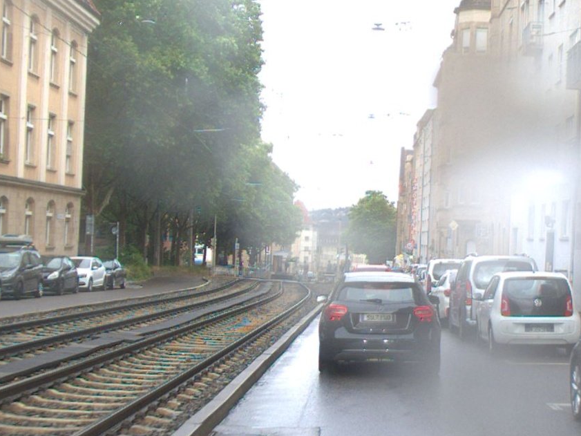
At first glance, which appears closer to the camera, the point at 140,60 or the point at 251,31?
the point at 140,60

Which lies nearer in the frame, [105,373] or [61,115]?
[105,373]

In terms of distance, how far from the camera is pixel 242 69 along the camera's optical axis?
7879cm

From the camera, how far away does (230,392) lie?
12.3 meters

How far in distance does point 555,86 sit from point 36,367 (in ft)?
99.2

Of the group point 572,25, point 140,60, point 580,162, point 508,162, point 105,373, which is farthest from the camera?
point 140,60

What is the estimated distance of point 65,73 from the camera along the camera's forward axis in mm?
60433

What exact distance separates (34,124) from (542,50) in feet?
83.7

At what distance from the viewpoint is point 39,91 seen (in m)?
56.2

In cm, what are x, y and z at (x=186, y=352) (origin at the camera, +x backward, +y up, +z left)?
(-1960, -224, 180)

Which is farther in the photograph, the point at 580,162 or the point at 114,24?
the point at 114,24

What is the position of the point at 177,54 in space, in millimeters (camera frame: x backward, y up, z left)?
(-67925, 9224, 6641)

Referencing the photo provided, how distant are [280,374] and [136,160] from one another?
60.6 m

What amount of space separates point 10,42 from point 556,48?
24.9m

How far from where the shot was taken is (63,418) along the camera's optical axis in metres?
11.3

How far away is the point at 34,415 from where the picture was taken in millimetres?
11390

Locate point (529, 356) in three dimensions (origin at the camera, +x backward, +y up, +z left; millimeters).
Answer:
(-19053, -2296, -4148)

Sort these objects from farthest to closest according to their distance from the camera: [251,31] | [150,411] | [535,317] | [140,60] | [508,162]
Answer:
1. [251,31]
2. [140,60]
3. [508,162]
4. [535,317]
5. [150,411]

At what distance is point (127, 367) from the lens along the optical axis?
16.5m

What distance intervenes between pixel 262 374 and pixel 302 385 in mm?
866

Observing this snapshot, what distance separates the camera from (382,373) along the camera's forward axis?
51.5 feet

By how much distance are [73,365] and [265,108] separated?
61.4 m

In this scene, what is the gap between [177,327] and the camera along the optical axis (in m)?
25.9
